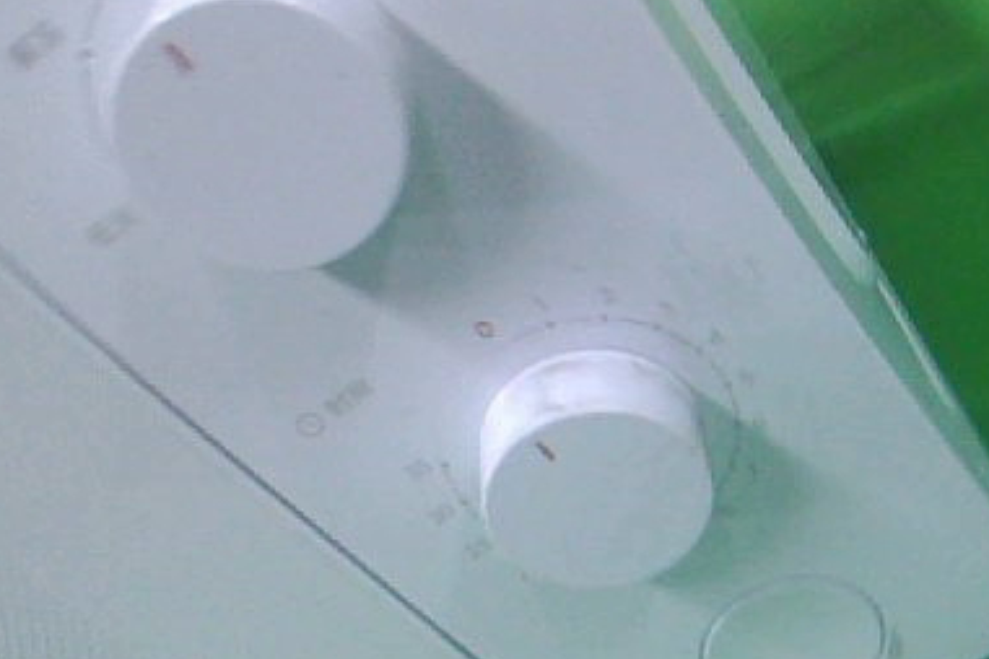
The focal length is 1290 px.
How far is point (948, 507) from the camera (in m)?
0.230
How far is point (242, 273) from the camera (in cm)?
18.5
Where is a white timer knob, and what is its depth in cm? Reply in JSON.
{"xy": [593, 455], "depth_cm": 19.5}
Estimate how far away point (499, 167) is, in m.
0.182
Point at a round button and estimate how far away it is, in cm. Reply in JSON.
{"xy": [795, 644], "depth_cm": 24.1}
